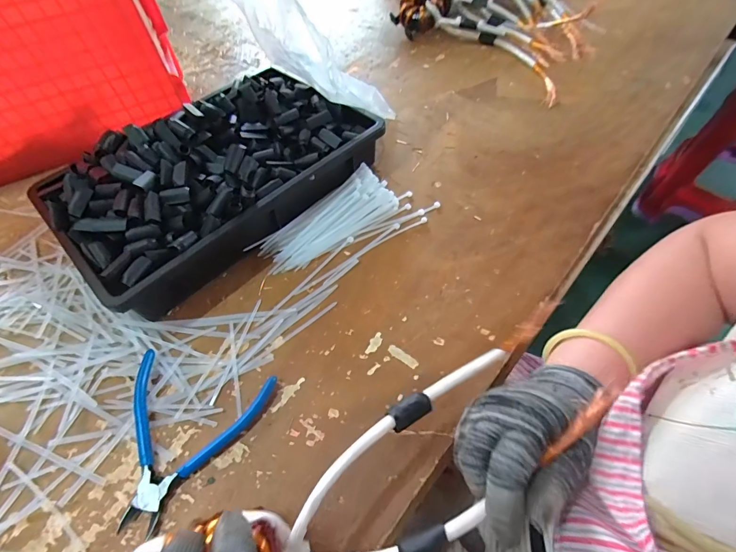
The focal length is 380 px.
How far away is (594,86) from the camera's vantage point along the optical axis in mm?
592

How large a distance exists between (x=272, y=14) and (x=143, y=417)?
47.7cm

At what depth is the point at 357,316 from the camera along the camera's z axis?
39.0 centimetres

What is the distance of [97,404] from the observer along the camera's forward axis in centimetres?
34.9

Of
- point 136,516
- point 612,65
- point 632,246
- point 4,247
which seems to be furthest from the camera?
point 632,246

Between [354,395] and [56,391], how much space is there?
28.4 centimetres

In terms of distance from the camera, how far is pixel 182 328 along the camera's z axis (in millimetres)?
391

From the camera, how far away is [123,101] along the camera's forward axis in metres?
0.534

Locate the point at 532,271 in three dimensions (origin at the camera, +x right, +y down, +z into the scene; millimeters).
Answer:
(177, -4, 406)

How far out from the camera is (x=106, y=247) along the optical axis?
368 millimetres

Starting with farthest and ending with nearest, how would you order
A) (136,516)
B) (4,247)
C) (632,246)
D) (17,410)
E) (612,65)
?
(632,246)
(612,65)
(4,247)
(17,410)
(136,516)

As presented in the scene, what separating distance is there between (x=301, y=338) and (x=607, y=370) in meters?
0.269

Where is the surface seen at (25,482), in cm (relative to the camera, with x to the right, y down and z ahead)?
(-28.7, 17.3, 31.6)

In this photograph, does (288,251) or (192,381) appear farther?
(288,251)

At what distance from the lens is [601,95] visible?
583 mm

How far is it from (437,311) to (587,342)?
0.443ft

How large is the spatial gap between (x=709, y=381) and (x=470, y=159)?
1.220ft

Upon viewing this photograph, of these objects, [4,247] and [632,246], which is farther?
[632,246]

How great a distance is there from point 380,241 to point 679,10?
2.813 ft

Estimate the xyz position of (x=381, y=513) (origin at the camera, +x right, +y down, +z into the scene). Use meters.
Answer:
(0.011, 0.184, 0.292)

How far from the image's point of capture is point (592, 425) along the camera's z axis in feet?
0.806

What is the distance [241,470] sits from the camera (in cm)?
31.5

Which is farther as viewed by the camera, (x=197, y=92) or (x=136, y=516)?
(x=197, y=92)
